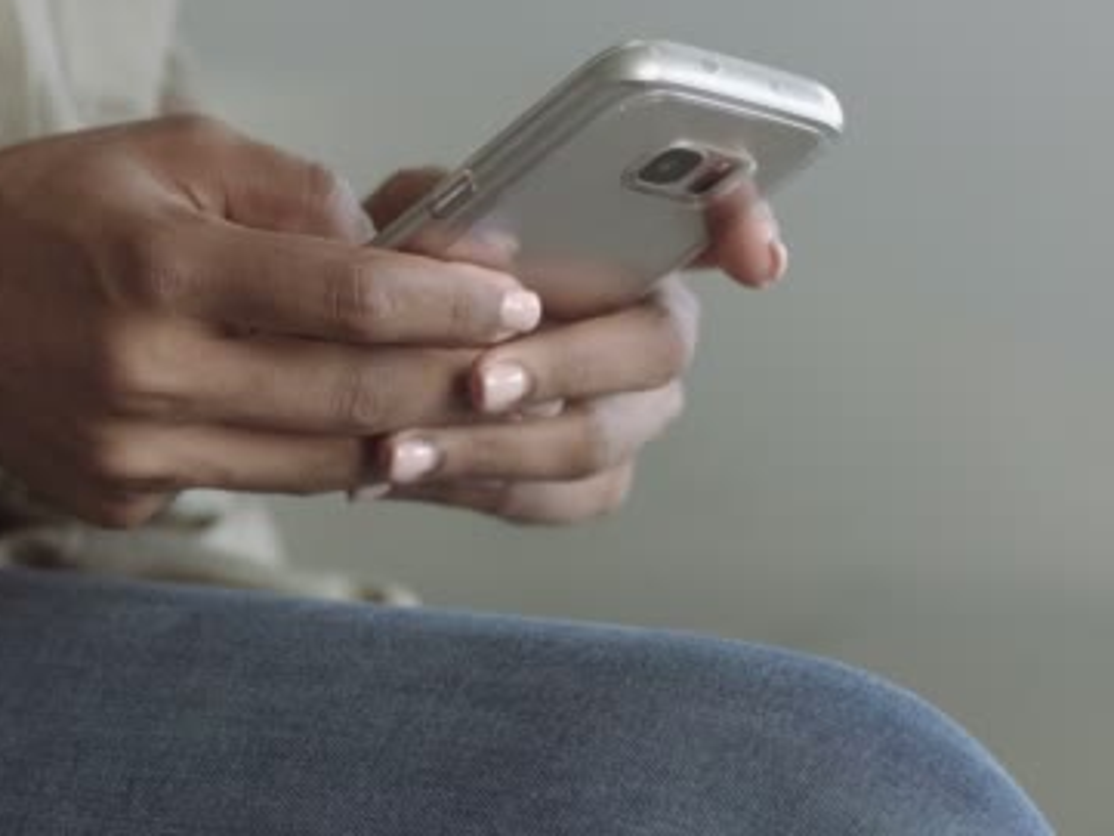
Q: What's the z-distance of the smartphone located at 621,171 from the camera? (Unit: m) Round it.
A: Looking through the camera, the smartphone located at 621,171 is about 0.70m away.
